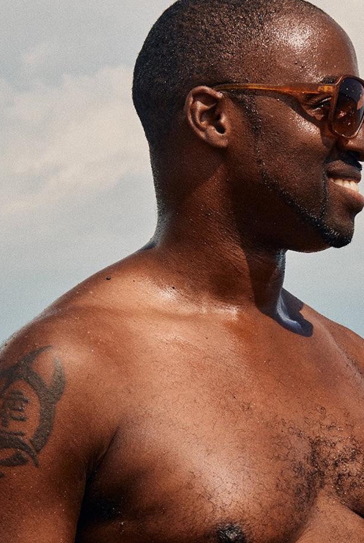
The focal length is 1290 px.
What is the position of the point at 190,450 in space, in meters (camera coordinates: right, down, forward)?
(0.02, 0.37, 2.65)

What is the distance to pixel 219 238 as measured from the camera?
3.13 meters

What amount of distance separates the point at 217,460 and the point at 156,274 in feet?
1.93

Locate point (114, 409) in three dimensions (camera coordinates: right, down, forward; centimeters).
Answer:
(-14, 28, 261)

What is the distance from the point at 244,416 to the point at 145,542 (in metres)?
0.40

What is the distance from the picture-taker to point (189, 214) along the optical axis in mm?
3130

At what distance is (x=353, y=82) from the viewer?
10.1 ft

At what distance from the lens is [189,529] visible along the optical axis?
2.56m

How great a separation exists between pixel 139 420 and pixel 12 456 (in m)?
0.30

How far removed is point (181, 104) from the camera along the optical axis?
3157mm

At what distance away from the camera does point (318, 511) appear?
281 centimetres

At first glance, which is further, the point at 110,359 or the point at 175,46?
the point at 175,46

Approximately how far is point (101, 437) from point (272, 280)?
2.70 ft

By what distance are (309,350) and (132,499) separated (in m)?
0.86

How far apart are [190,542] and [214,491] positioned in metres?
0.12

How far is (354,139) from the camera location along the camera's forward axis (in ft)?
10.1

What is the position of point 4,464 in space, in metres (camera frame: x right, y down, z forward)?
(-0.33, 0.36, 2.45)

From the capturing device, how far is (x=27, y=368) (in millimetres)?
2592

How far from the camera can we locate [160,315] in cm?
297

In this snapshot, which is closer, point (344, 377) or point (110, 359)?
point (110, 359)

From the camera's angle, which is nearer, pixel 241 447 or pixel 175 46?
pixel 241 447
